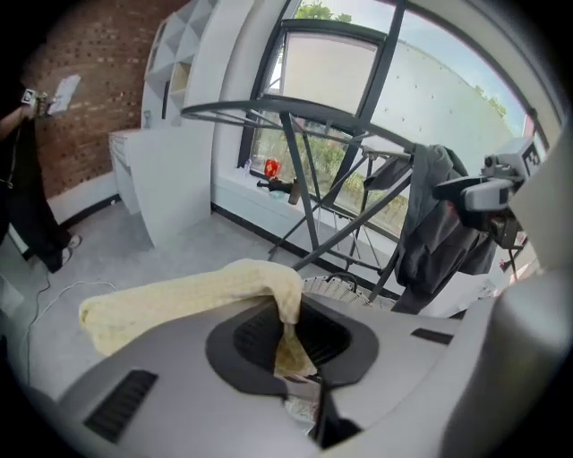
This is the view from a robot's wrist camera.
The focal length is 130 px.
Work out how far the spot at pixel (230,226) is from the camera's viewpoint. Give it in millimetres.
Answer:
1174 millimetres.
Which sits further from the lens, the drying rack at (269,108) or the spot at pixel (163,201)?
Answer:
The spot at pixel (163,201).
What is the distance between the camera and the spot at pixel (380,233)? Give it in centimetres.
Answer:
103.3 centimetres.
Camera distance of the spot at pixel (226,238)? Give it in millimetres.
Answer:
1055 millimetres.
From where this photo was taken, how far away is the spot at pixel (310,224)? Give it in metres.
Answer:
0.371 metres.
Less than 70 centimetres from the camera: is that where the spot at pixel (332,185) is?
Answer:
No.
